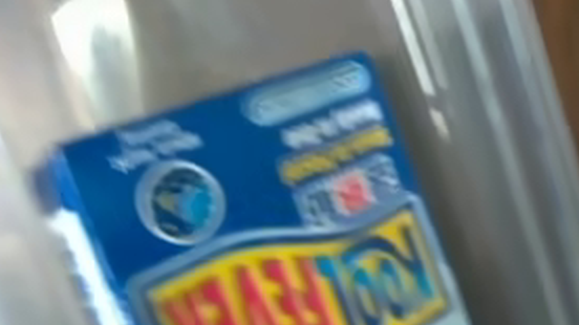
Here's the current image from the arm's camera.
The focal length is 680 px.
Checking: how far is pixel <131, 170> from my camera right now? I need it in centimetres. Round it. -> Approximately 18 cm.
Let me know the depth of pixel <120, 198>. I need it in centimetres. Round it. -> Approximately 18 cm.
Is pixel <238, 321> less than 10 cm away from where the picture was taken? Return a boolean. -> False
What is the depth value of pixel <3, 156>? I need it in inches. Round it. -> Approximately 10 in.
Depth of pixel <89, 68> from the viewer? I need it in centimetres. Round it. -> Approximately 25 cm.
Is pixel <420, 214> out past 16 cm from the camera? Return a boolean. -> True
